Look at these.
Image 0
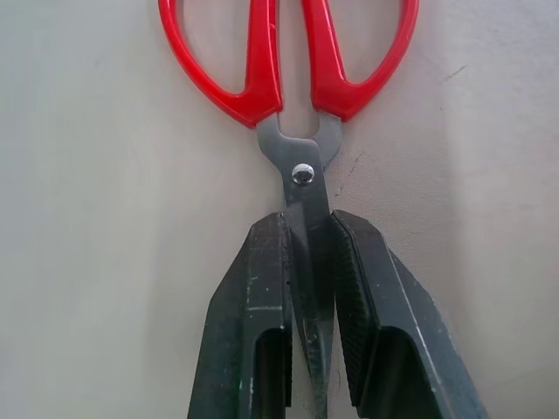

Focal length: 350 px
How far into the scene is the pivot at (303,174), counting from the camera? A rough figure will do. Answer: about 0.10 m
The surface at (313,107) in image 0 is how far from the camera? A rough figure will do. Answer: about 0.10 m
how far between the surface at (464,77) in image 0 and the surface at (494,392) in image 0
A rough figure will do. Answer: about 0.09 m
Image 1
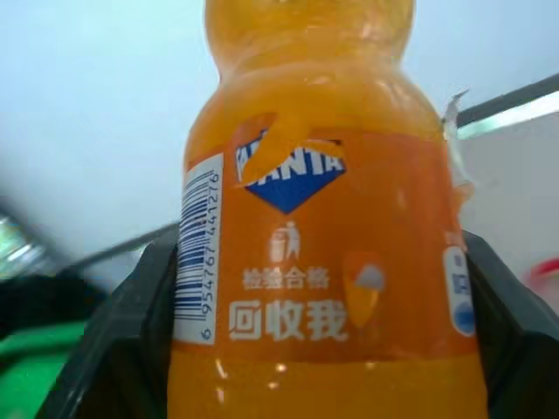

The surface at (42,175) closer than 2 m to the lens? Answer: yes
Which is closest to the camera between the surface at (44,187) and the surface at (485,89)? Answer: the surface at (485,89)
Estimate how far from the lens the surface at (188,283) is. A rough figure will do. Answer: about 0.06 m
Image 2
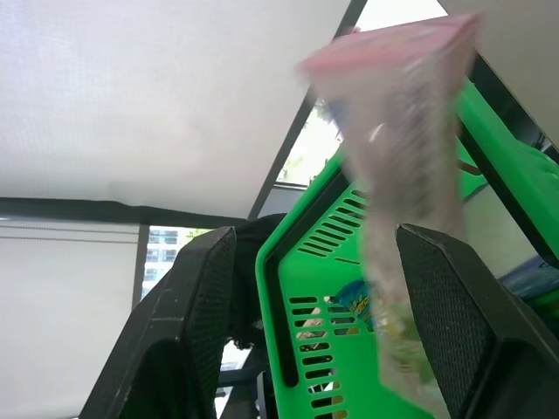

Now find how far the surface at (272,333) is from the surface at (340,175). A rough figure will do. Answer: about 0.18 m
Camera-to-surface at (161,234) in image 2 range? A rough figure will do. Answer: about 1.06 m
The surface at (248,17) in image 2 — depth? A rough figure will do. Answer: about 0.56 m
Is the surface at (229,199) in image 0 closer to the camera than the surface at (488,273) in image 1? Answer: no
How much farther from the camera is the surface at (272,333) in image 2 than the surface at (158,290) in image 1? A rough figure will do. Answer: 0.29 m
